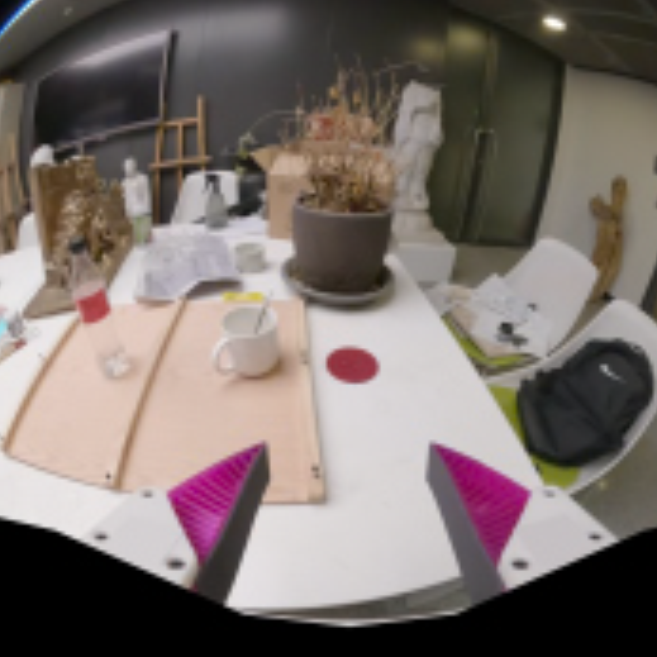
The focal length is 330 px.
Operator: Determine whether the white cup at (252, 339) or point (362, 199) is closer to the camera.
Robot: the white cup at (252, 339)
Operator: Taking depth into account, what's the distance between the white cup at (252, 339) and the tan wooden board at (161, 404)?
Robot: approximately 7.2 in
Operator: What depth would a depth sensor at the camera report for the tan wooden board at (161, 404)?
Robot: approximately 18.0 in
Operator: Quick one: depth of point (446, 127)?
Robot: approximately 99.2 in
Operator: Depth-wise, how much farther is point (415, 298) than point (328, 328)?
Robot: approximately 4.8 in
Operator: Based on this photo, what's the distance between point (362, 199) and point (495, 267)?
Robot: approximately 107.9 in
